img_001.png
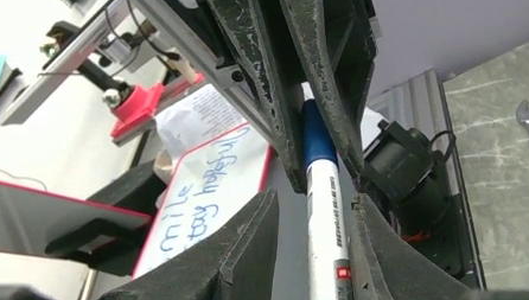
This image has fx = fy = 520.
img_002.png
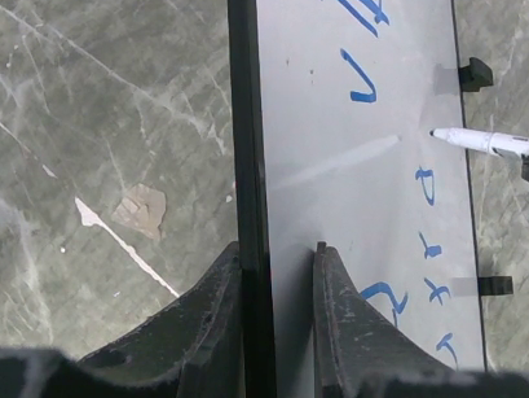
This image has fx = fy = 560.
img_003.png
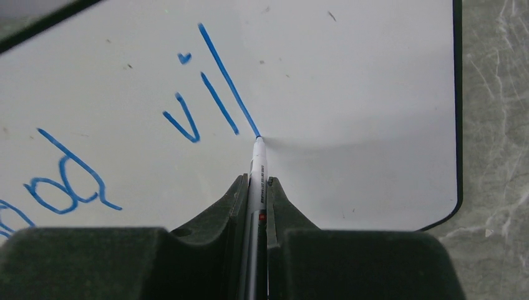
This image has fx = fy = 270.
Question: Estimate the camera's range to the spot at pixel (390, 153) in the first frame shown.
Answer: Estimated at 21.4 inches.

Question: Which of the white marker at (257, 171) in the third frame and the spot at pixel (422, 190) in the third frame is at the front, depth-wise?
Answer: Pretty sure it's the white marker at (257, 171) in the third frame.

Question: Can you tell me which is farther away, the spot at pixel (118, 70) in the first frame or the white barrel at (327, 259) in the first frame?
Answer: The spot at pixel (118, 70) in the first frame is further.

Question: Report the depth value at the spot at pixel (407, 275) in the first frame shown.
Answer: Around 3.3 inches.

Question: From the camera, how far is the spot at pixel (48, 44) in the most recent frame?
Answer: Looks like 5.5 inches.

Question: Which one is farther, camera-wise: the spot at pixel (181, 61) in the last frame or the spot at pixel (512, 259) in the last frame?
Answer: I'd go with the spot at pixel (512, 259) in the last frame.

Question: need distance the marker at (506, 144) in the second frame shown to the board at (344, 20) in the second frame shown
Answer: approx 3.7 inches

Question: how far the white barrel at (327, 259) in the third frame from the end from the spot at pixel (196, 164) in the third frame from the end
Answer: Around 39.3 inches.

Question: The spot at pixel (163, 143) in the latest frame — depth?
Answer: Depth: 7.2 inches.

